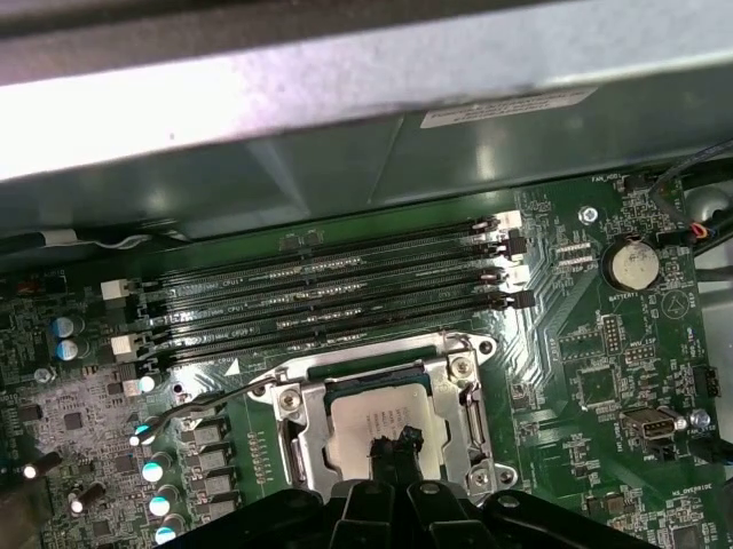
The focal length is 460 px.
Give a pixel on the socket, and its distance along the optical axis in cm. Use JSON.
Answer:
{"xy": [300, 439], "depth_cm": 18.0}

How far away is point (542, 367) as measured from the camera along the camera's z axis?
0.192m

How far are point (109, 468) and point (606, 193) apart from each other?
0.236 metres

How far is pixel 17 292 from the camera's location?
180 millimetres

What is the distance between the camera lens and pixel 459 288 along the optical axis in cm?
18.6

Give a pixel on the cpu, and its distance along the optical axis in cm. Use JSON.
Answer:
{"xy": [356, 422], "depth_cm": 18.0}

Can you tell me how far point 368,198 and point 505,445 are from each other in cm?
12.0

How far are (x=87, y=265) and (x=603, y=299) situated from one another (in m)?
0.214

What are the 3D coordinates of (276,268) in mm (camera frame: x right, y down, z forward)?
(-36, -5, 183)

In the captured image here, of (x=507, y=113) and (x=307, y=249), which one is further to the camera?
(x=307, y=249)

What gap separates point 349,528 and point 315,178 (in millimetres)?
78

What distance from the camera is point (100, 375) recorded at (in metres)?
0.182

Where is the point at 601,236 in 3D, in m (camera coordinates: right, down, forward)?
(0.101, -0.019, 0.192)

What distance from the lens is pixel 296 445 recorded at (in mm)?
181

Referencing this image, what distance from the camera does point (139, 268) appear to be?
181 mm

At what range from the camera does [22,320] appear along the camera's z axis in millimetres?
180

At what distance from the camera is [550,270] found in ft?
0.626

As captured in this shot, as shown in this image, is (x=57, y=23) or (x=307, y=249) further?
(x=307, y=249)

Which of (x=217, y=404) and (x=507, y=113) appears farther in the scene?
(x=217, y=404)
